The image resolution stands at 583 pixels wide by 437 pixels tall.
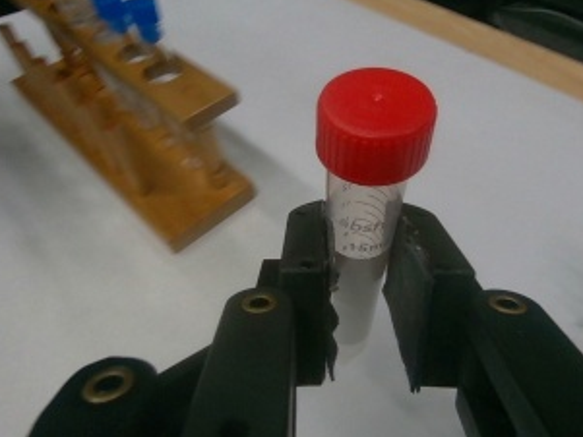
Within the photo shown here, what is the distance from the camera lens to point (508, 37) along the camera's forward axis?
44.7 centimetres

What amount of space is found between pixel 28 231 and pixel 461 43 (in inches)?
17.16

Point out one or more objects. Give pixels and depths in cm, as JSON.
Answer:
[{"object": "red cap", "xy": [376, 120], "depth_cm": 6.6}]

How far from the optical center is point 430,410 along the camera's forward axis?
0.653 ft

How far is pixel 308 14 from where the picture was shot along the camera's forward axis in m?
0.455

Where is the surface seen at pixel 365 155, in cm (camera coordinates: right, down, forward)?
(1.2, -1.0, 6.7)

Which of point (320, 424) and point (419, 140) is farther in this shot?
point (320, 424)

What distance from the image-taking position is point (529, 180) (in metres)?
0.289

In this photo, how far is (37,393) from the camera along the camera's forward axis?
0.217 metres

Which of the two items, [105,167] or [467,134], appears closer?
[105,167]

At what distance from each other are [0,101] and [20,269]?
0.193m

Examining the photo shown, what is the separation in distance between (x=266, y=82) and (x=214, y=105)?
171 mm

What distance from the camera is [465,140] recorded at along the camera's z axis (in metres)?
0.318

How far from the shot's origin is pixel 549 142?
31.3 cm

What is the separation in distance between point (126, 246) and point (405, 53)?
12.07 inches

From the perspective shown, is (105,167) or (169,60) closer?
(169,60)

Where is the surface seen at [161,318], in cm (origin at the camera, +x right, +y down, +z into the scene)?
(-7.2, 5.6, 23.9)

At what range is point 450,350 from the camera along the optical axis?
0.077 meters
